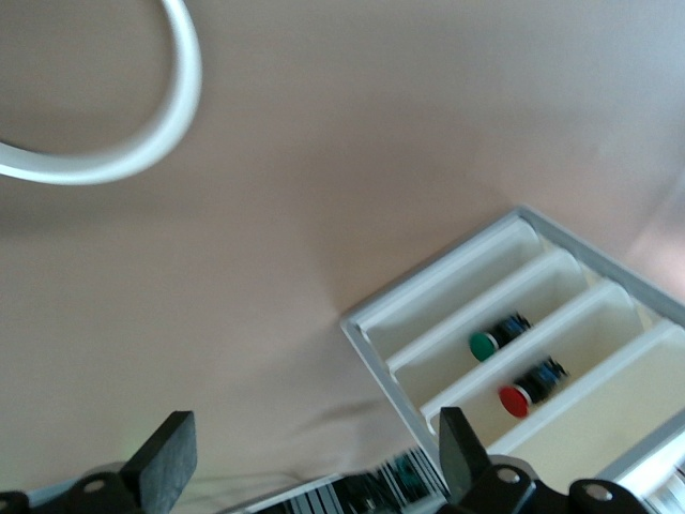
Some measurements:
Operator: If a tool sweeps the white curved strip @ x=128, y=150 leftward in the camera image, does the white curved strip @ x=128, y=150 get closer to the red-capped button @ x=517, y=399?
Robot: No
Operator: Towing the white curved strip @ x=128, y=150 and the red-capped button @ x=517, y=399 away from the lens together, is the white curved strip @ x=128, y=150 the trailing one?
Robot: Yes
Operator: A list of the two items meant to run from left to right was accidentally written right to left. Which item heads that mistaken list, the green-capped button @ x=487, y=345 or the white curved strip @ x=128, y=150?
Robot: The green-capped button
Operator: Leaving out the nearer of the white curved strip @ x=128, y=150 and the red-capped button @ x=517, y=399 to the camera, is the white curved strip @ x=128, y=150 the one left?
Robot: No
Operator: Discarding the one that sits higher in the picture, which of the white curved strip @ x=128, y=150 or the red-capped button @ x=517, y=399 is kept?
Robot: The red-capped button
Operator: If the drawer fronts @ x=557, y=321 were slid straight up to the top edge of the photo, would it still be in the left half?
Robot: No
